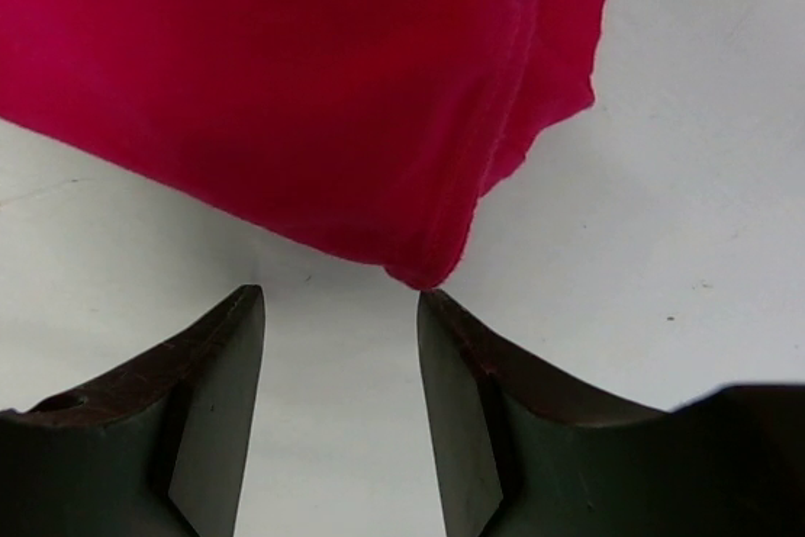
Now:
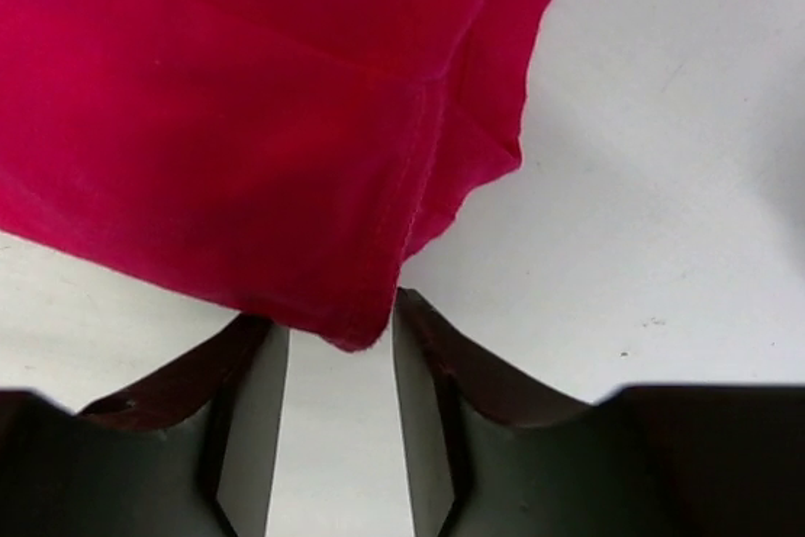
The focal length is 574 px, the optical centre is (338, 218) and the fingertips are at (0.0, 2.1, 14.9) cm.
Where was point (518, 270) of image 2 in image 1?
[575, 220]
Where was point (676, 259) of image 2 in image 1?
[730, 217]
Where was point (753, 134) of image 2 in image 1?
out of view
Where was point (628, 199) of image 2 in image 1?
[688, 150]
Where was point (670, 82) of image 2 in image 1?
[740, 25]
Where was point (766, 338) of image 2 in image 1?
out of view
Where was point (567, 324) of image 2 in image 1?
[618, 282]
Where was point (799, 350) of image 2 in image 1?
out of view
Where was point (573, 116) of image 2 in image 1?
[641, 58]
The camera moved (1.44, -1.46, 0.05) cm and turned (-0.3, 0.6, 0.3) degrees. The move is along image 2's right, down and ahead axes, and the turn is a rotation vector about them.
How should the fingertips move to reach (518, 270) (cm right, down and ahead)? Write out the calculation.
Same point in image 1: (575, 220)
Lens distortion: small
Without the rotation = (575, 220) rotated by (0.3, -0.6, -0.3) degrees = (568, 216)
Disparity in y = 216 - 270 = -54 px
Pixels from centre = 216 - 218 = -2 px
Depth = (focal length × move down - pixels from centre × move ahead) / disparity = (574 × (-1.46) - (-2) × 0.05) / (-54) = (-838.04 - (-0.1)) / (-54) = -837.94 / (-54) = 15.5 cm
Right of the camera = (x - centre x) × depth / focal length = (518 - 338) × 15.5 / 574 = 4.9 cm
Down from the camera = (y - centre y) × depth / focal length = (270 - 218) × 15.5 / 574 = 1.4 cm
Offset = (right, down, depth) - fingertips = (4.9, 1.4, 15.5) - (0.0, 2.1, 14.9) = (4.9, -0.7, 0.6) cm
Between the fingers? maybe
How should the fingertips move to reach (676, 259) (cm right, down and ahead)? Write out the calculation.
Same point in image 1: (730, 217)
Lens distortion: small
Without the rotation = (730, 217) rotated by (0.3, -0.6, -0.3) degrees = (721, 212)
Disparity in y = 212 - 259 = -47 px
Pixels from centre = 212 - 218 = -6 px
Depth = (focal length × move down - pixels from centre × move ahead) / disparity = (574 × (-1.46) - (-6) × 0.05) / (-47) = (-838.04 - (-0.3)) / (-47) = -837.74 / (-47) = 17.8 cm
Right of the camera = (x - centre x) × depth / focal length = (676 - 338) × 17.8 / 574 = 10.5 cm
Down from the camera = (y - centre y) × depth / focal length = (259 - 218) × 17.8 / 574 = 1.3 cm
Offset = (right, down, depth) - fingertips = (10.5, 1.3, 17.8) - (0.0, 2.1, 14.9) = (10.5, -0.8, 2.9) cm
Between the fingers? no
